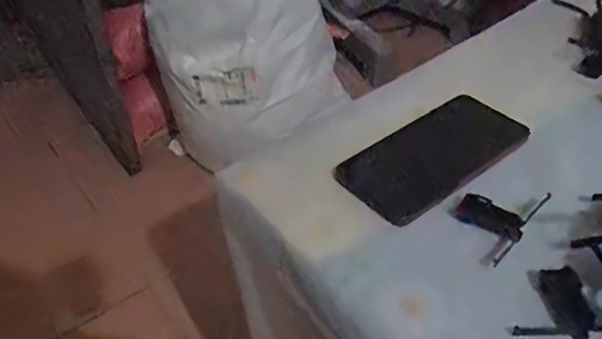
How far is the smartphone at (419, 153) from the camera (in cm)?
48.0
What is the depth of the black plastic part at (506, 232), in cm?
42.5
